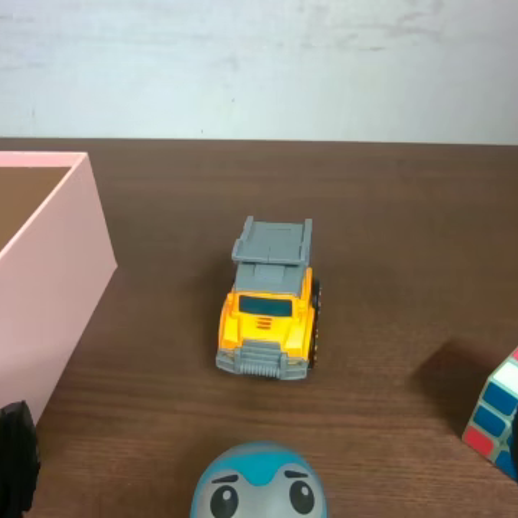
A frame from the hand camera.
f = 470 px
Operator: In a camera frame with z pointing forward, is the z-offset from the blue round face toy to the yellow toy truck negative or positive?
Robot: positive
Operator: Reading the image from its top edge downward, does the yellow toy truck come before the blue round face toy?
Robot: yes
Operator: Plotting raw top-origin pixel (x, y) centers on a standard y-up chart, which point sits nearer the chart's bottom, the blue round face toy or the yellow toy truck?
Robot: the yellow toy truck
